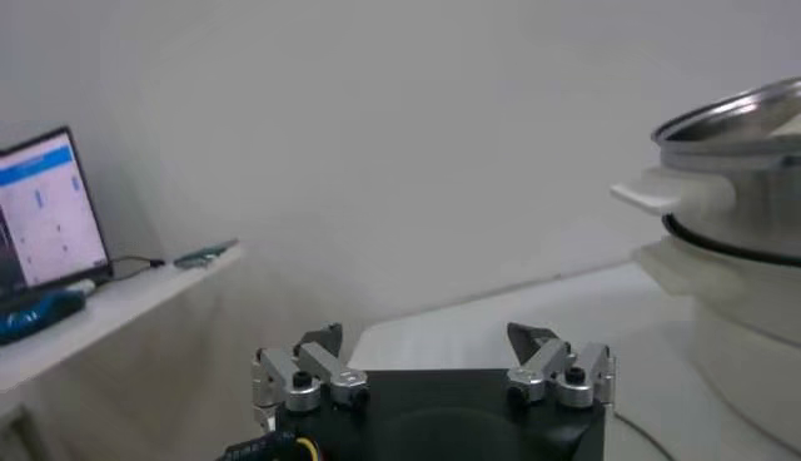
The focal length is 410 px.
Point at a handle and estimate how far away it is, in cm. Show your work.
Location: (668, 191)
Edges: (611, 191), (734, 191)
Size in pixels = 734 − 611 = 123 px
Real size ≈ 8.2 cm
Distance from the camera = focal length × real size / size in pixels = 410 × 8.2 / 123 = 27.3 cm
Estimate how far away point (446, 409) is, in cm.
14.7
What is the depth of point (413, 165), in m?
0.634
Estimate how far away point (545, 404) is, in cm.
15.2
